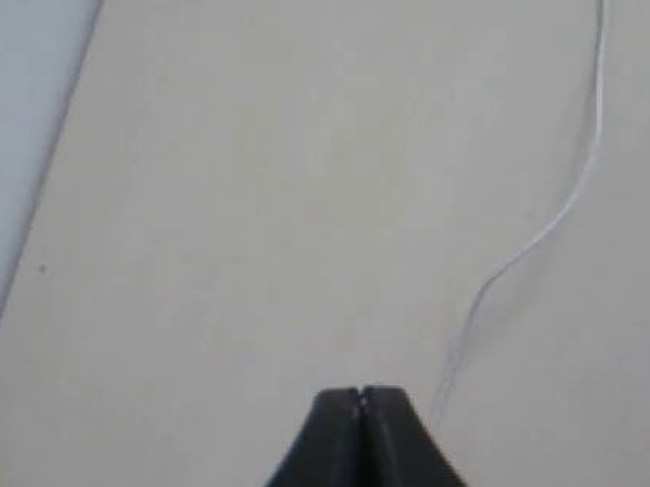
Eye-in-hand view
Can you see whether point (x=422, y=94) or point (x=10, y=475) is farther from the camera?
Answer:
Point (x=10, y=475).
Can you tell how far point (x=25, y=66) is from the camera?
Answer:
0.294 m.
Depth of point (x=240, y=146) from the viewer?
Answer:
0.312 m.
